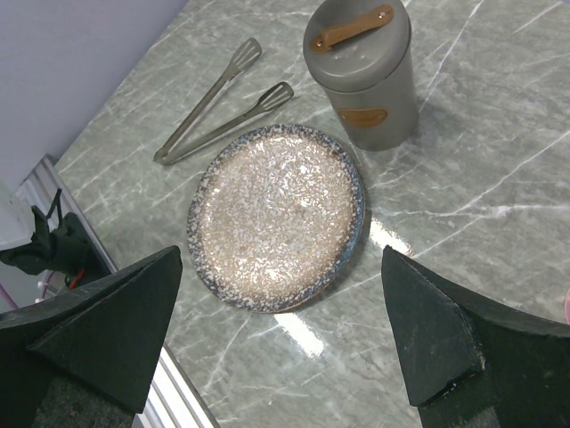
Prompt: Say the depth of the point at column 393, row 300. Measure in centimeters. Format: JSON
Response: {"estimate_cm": 13.1}

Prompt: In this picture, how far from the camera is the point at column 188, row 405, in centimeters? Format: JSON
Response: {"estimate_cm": 47.7}

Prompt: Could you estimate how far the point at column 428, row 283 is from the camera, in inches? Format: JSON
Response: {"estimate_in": 4.0}

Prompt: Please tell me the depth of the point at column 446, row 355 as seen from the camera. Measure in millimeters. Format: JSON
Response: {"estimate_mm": 85}

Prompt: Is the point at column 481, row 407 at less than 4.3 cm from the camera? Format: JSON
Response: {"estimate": false}

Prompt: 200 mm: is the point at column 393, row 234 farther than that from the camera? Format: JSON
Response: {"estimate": true}

